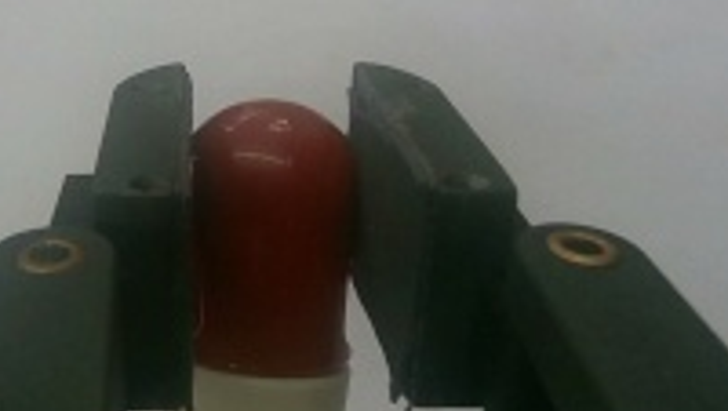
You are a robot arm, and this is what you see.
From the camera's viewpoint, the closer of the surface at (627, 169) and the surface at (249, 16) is the surface at (627, 169).
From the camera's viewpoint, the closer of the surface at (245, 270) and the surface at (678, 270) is the surface at (245, 270).
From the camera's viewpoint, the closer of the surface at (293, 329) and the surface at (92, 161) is the surface at (293, 329).
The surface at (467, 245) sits eight centimetres from the camera.
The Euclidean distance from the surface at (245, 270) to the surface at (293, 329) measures one centimetre.
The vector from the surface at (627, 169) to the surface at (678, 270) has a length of three centimetres.
